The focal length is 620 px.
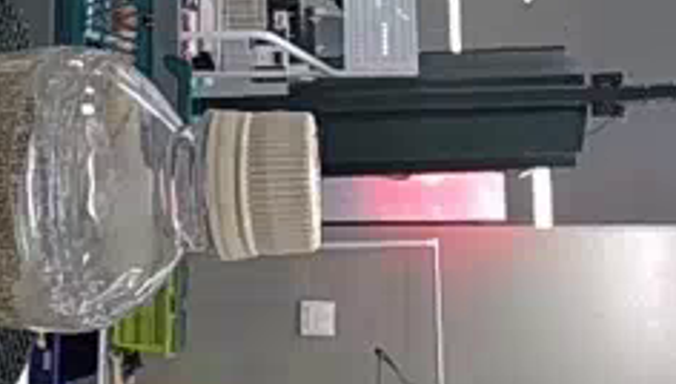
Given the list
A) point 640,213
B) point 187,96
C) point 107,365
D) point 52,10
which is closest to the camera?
point 52,10

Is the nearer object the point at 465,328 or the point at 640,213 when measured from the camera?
the point at 465,328

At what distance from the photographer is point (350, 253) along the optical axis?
2.346 meters

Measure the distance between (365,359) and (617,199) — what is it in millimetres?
1685

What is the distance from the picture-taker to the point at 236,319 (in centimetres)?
230.1

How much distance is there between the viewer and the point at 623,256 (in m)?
2.361

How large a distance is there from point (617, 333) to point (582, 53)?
73.56 inches

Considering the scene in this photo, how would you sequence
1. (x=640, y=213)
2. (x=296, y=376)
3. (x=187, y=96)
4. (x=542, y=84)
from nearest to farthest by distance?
(x=187, y=96) → (x=542, y=84) → (x=296, y=376) → (x=640, y=213)

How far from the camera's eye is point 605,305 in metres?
2.335

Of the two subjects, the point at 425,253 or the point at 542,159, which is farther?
the point at 425,253

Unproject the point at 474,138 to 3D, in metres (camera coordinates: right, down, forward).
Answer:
(0.354, -0.141, 1.705)

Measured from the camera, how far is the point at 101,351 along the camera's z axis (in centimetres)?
191.2

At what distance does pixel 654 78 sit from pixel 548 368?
147.5 centimetres

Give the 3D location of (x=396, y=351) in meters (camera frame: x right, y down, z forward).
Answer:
(0.205, 0.578, 2.302)

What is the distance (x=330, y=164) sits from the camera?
1726mm

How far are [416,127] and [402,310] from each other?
87.9 cm

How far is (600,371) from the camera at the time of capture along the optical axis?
2.305 meters

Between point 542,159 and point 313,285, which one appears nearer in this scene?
point 542,159

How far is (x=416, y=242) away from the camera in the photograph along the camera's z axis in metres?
2.202

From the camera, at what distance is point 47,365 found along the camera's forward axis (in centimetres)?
173.2

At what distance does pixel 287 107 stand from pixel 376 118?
0.238 metres

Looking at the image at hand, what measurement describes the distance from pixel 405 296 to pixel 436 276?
0.185m

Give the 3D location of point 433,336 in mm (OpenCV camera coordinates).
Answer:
(339, 524, 2311)
